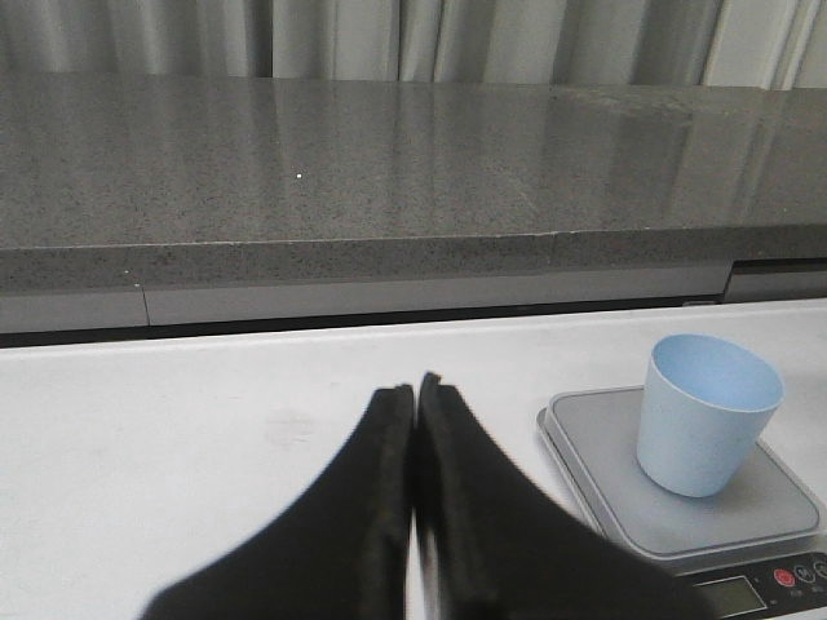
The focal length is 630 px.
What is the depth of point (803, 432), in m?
0.518
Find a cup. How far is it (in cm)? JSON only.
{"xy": [728, 413], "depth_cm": 34.7}
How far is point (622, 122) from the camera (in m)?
0.966
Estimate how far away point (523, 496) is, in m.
0.079
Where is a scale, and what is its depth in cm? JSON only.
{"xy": [747, 545], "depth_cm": 37.4}
